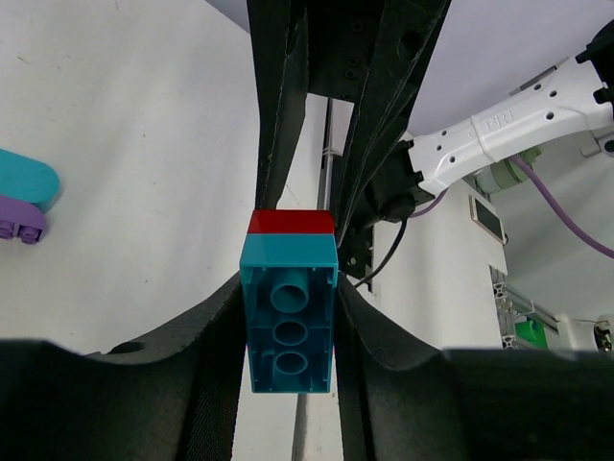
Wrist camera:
How much more distant than the red brick at (290, 224) is the spot at pixel (140, 99)?

~0.287m

How much more distant than the spot at pixel (215, 308) is the teal-blue brick at (289, 327)?

~0.027m

How much more distant than the spot at pixel (47, 76) is the spot at pixel (541, 240)?

~0.824m

How much more distant than the spot at pixel (183, 138) is the spot at pixel (607, 285)?

~0.716m

From the camera's point of view, is the spot at pixel (520, 284) more than 0.54m away?

yes

